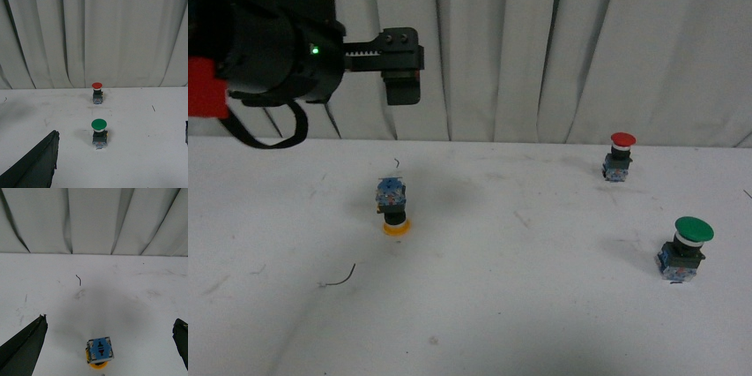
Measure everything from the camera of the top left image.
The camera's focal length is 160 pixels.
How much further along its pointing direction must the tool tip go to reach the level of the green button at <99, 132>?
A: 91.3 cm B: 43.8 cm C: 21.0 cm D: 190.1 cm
C: 21.0 cm
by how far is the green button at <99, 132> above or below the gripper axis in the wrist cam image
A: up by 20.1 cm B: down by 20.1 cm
B: down by 20.1 cm
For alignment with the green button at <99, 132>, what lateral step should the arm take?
left by 1.9 cm
